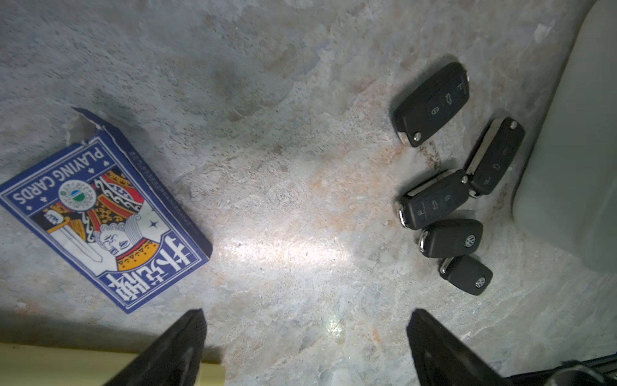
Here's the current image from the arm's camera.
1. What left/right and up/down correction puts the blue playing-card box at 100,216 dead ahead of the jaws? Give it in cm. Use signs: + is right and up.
(-11.0, +2.6)
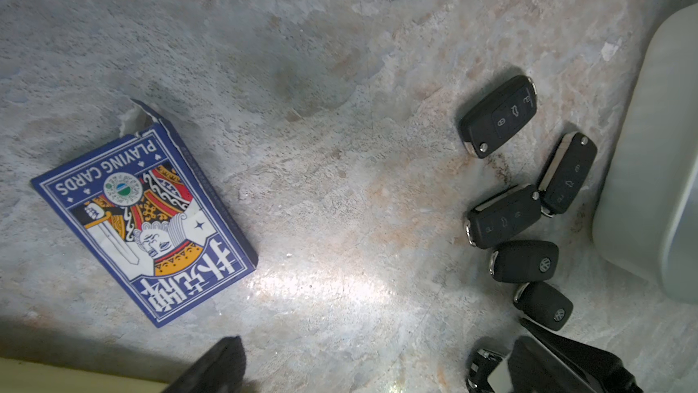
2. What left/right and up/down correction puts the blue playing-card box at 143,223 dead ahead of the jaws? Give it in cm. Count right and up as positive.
(-11.6, +1.3)
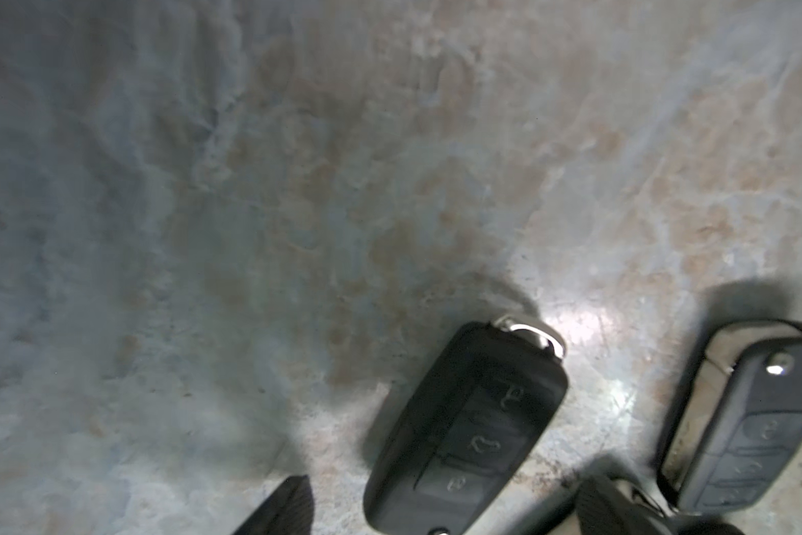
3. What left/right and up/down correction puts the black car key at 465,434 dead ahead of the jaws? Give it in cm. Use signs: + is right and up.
(+0.5, +2.1)
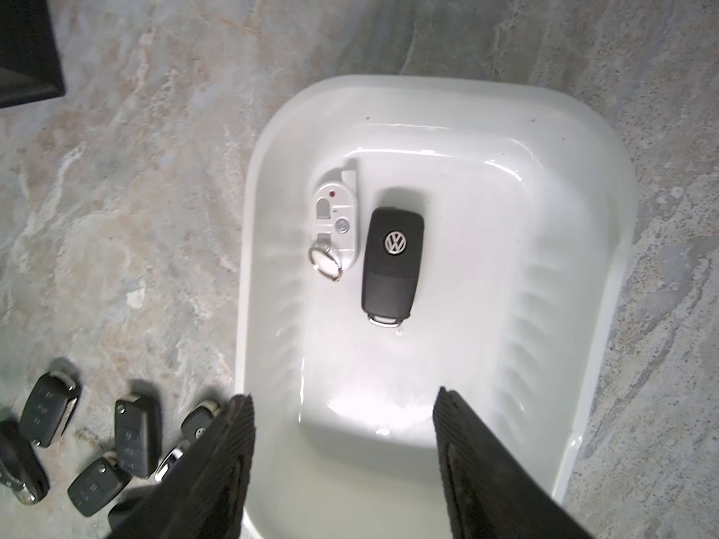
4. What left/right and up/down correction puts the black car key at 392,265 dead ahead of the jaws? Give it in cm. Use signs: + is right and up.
(+3.0, +0.8)
